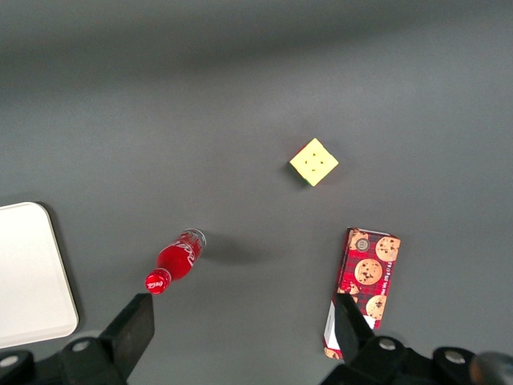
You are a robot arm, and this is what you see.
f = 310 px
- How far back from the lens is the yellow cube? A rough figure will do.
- 0.50 metres
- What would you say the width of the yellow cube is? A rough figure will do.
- 0.06 metres
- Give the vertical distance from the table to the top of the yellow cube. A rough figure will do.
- 0.06 metres
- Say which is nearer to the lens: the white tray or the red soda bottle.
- The red soda bottle
